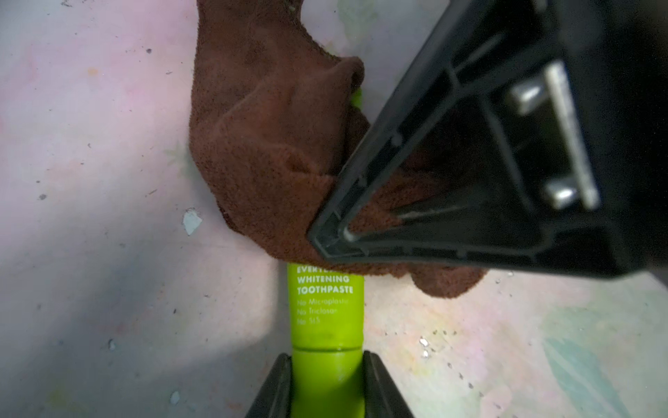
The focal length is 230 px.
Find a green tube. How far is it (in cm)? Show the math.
Pixel: (325, 293)
Endpoints: (291, 340), (362, 340)
Apparent size = 362 - 291 = 71 px
Physical size ≈ 2.7 cm
Distance from the camera = focal length * physical size / apparent size = 230 * 2.7 / 71 = 8.7 cm
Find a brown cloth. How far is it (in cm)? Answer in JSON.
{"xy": [277, 125], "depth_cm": 11.7}
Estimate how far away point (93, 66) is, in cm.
13.5
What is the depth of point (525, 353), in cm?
11.1
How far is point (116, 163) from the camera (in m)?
0.123
